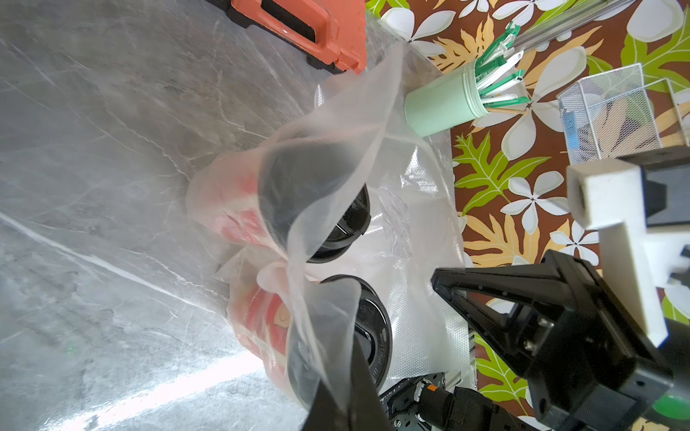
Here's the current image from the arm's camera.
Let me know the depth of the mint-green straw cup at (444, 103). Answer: 50.2 cm
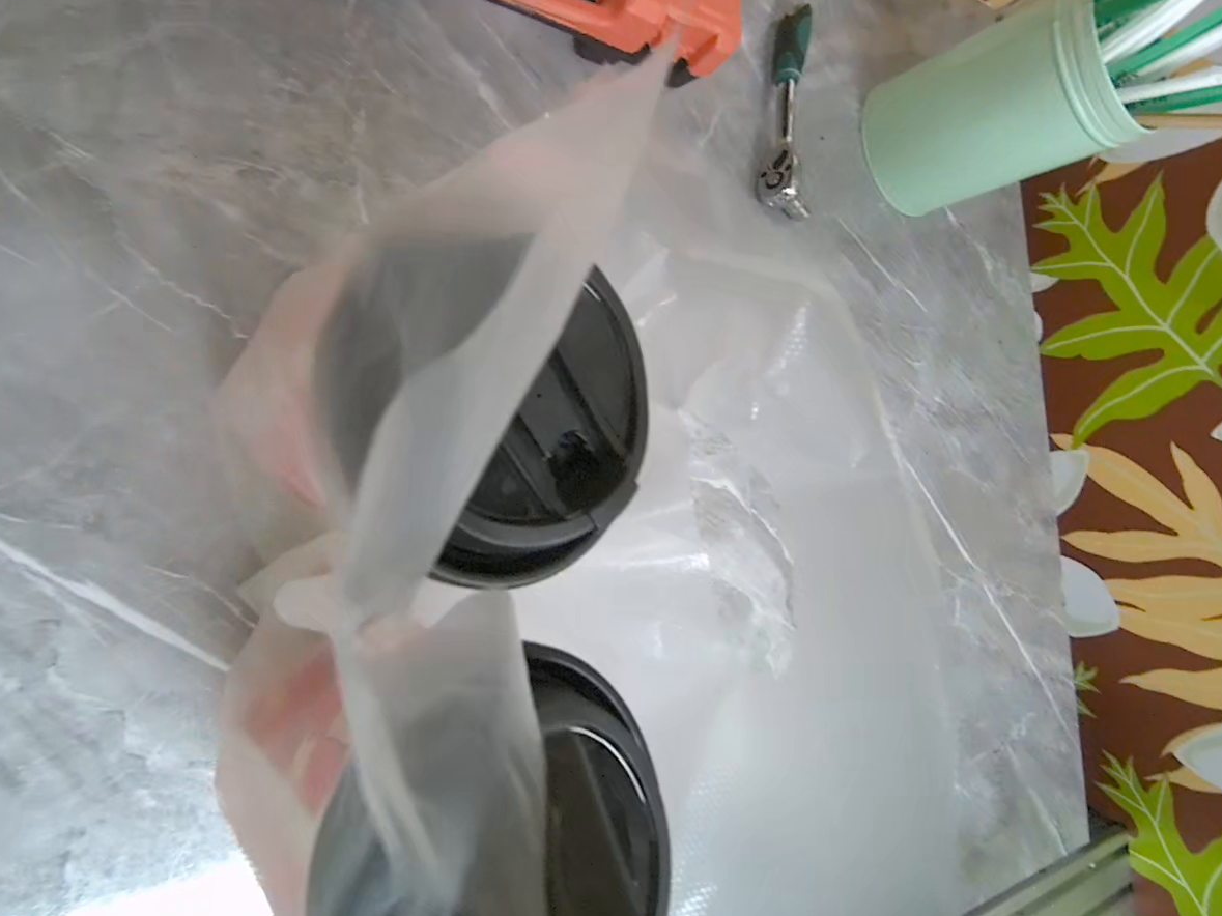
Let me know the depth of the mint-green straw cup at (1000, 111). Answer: 46.6 cm
